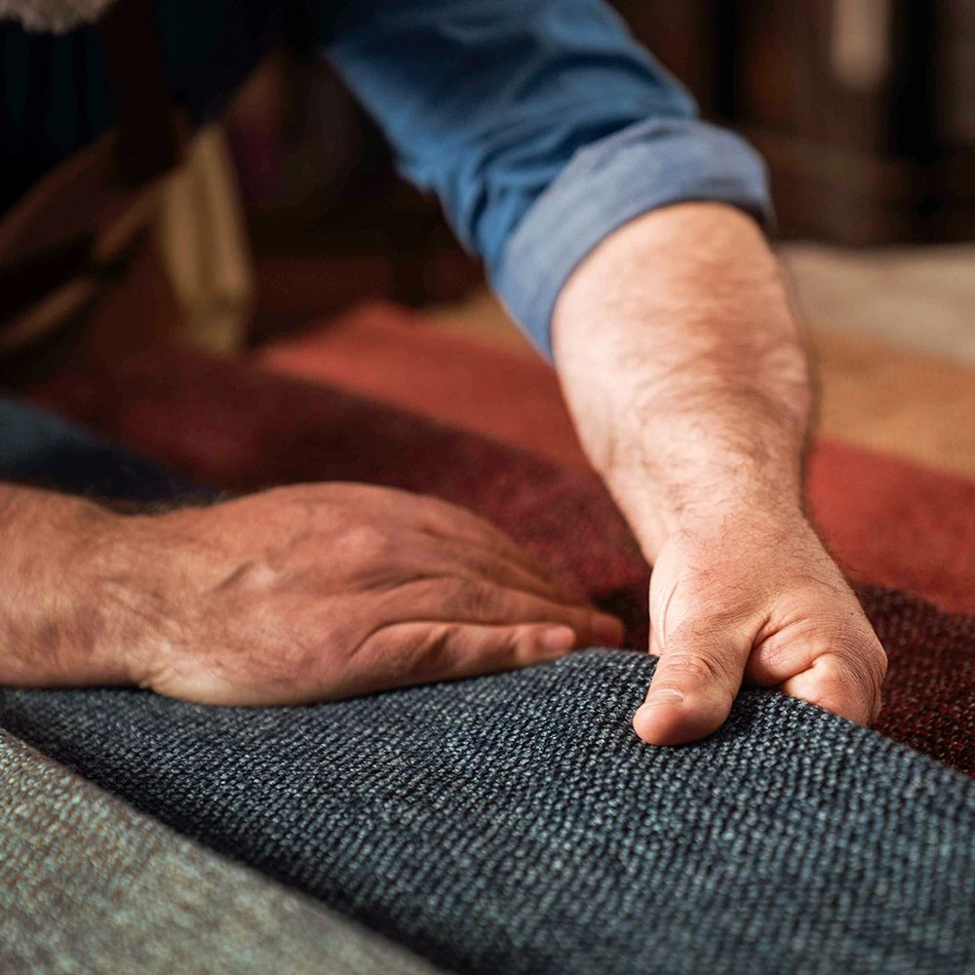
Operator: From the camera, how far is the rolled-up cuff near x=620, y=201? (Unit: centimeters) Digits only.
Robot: 80.1
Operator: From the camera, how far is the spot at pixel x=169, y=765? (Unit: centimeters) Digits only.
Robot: 59.6
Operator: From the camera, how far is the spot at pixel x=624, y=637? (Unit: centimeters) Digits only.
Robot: 69.1
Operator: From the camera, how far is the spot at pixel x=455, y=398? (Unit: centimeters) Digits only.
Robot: 105.8
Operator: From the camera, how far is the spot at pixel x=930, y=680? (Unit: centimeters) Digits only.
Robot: 63.0
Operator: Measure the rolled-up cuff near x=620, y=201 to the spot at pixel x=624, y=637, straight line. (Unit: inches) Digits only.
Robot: 8.7
